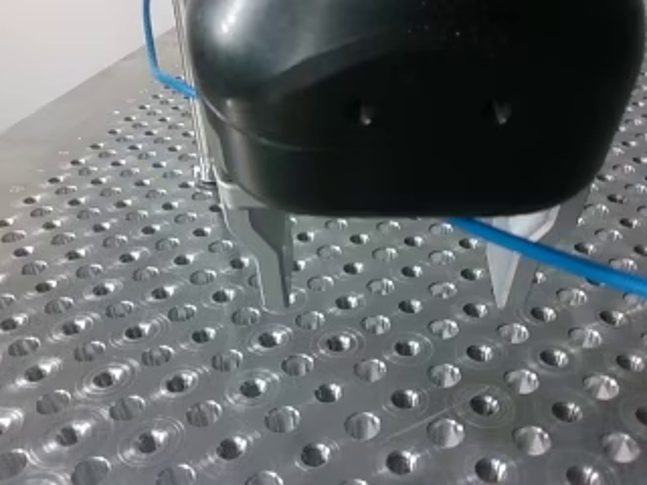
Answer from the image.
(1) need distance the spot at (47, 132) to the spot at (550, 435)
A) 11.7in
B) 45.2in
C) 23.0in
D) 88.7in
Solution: A
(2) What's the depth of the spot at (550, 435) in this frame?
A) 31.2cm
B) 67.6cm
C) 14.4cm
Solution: C
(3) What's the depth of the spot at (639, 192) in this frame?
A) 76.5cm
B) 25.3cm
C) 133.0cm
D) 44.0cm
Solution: B
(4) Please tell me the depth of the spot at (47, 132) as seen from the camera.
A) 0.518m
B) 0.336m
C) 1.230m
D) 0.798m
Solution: B
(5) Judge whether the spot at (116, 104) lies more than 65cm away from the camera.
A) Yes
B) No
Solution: B
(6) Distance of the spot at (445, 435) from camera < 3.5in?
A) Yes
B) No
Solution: B
